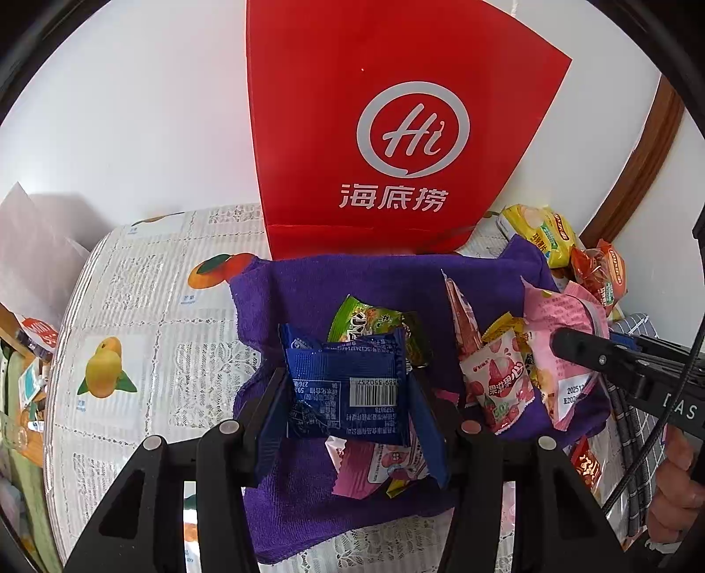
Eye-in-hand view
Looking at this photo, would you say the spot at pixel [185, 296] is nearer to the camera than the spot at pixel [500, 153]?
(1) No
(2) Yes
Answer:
1
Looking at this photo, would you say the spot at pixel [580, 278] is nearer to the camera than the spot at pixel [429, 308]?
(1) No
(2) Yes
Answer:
1
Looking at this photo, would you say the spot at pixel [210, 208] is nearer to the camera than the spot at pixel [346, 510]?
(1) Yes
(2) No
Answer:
2
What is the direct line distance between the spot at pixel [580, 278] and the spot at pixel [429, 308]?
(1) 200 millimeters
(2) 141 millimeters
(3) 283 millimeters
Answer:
3
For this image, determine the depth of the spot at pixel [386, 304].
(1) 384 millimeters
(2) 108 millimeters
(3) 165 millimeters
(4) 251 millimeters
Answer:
4
